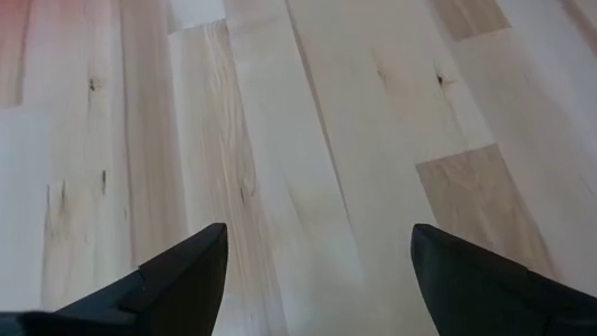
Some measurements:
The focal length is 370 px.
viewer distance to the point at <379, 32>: 25 centimeters
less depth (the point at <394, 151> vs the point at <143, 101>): The point at <394, 151>
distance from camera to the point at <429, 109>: 22 centimeters
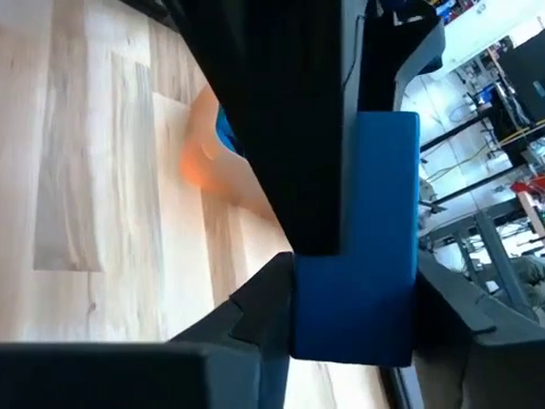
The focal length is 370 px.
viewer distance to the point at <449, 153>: 339 centimeters
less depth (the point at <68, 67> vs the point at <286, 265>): The point at <286, 265>
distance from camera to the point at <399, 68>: 12 centimeters
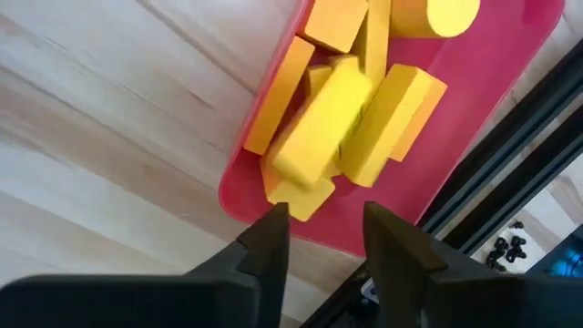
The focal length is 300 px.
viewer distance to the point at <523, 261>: 34 centimeters
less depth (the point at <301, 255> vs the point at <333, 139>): The point at <333, 139>
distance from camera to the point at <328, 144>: 17 centimeters
